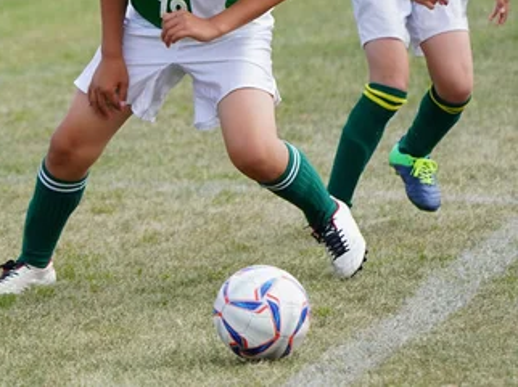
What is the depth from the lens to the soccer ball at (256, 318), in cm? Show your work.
Edge pixels: (212, 312), (310, 312)
True size across the view: about 29.2 cm
Size in pixels = 310 - 212 = 98 px
Focal length: about 3010 px
Depth = focal length * true size / size in pixels = 3010 * 29.2 / 98 = 896.9 cm
